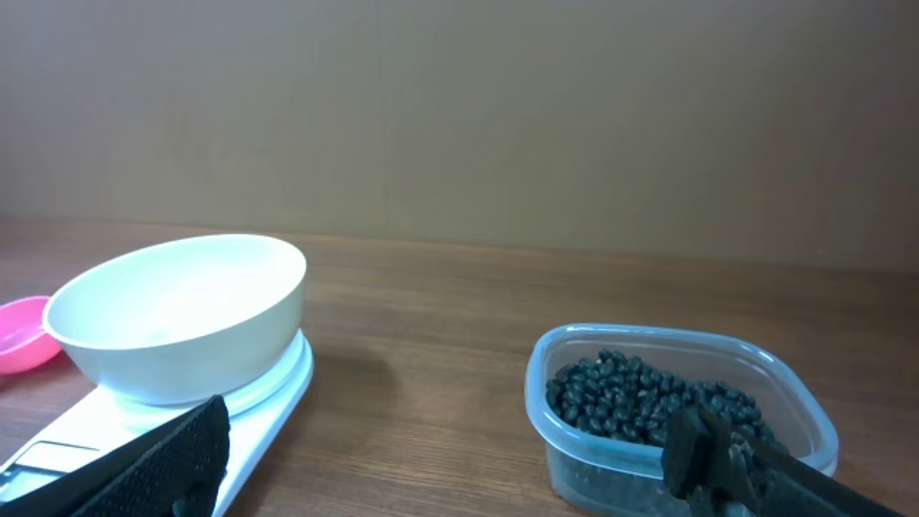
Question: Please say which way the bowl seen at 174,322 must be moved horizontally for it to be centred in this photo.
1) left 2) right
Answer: 2

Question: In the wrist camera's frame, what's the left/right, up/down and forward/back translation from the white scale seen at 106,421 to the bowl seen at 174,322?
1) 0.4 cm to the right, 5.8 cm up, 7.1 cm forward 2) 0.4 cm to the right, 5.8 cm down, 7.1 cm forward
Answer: 1

